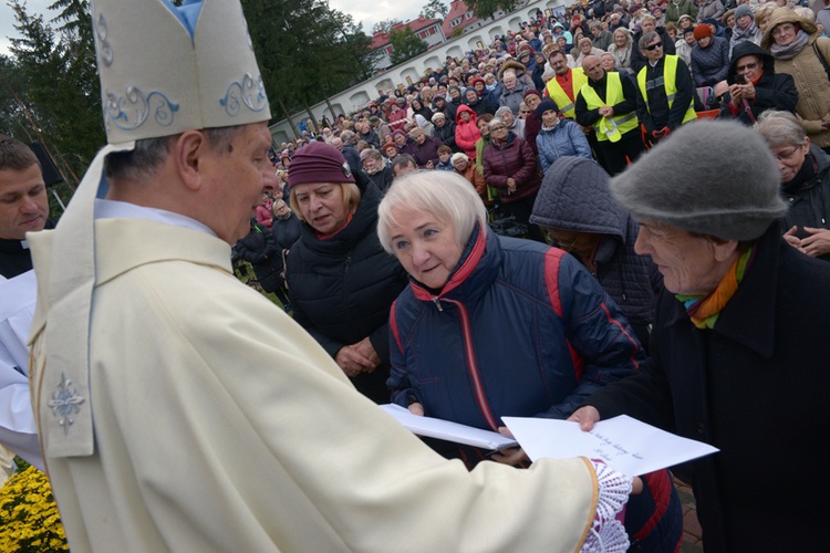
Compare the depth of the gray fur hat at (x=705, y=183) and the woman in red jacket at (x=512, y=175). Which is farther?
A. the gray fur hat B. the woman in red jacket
B
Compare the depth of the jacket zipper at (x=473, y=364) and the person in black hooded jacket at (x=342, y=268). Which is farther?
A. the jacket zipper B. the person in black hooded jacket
B
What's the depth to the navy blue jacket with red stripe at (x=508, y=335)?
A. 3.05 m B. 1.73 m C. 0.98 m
B
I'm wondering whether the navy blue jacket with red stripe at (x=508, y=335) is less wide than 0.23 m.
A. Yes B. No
B
